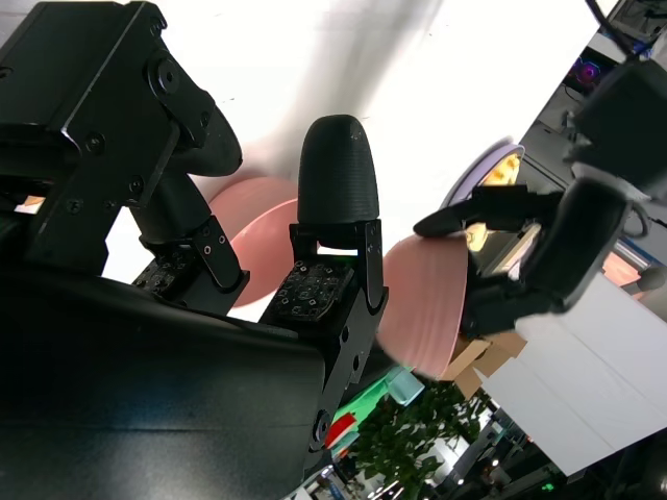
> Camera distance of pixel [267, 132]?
Around 0.31m.
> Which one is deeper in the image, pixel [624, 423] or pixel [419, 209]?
Pixel [624, 423].
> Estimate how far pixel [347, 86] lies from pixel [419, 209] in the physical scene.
Around 0.39m.
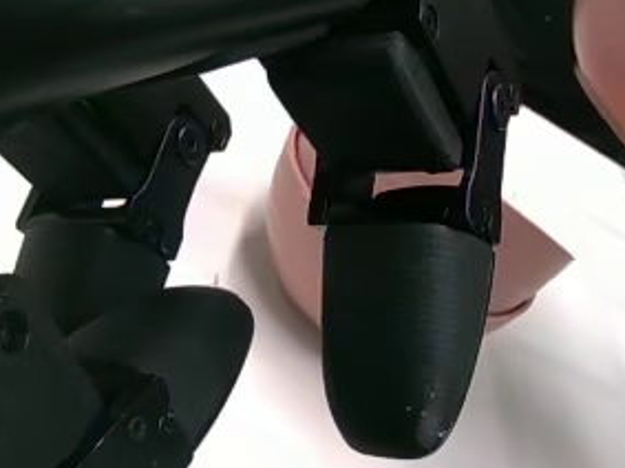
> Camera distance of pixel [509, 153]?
Around 0.58m.
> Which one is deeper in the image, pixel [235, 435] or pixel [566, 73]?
Pixel [566, 73].
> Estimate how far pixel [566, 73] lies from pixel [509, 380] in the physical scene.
Around 0.69m.
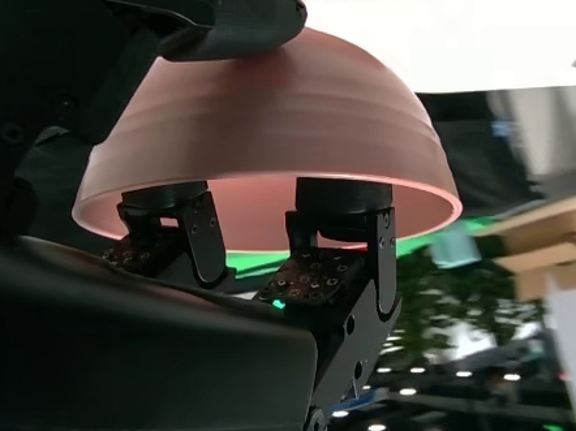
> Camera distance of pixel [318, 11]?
Around 0.39m.
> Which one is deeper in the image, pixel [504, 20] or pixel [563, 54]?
Pixel [563, 54].
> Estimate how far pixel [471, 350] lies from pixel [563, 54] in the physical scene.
Around 3.36m.
